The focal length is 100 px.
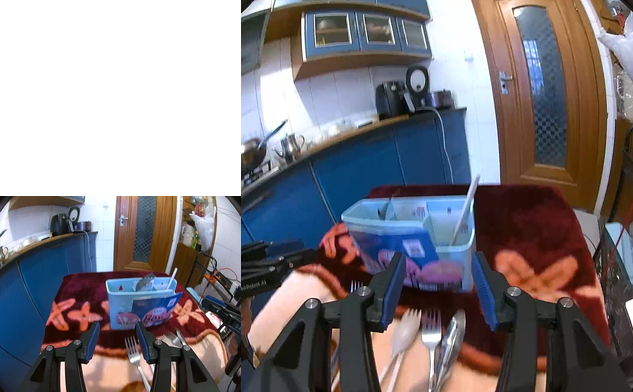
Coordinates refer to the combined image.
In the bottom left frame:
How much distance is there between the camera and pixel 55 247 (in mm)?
561

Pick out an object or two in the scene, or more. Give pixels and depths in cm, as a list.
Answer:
- pale-blue plastic utensil caddy (121,303): 19.6 cm

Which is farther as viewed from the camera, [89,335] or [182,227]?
[182,227]

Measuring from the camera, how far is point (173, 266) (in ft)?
4.011

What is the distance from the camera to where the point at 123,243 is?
1.299 m

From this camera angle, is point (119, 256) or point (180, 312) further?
point (119, 256)

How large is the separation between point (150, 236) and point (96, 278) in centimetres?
120.9

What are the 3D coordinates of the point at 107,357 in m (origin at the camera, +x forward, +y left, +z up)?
(0.177, 0.027, -0.135)

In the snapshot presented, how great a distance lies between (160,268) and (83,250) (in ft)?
3.852

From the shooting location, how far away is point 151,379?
138 millimetres

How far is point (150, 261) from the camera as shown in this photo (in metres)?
1.429

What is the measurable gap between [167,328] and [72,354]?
25.9 cm

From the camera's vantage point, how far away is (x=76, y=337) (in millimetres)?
207

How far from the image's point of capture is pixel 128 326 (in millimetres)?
233

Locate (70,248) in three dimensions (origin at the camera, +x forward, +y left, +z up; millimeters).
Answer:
(768, 466, 431)

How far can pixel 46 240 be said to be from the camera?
44.0cm

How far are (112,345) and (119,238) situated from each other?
140.7 centimetres

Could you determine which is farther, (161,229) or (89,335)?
(161,229)
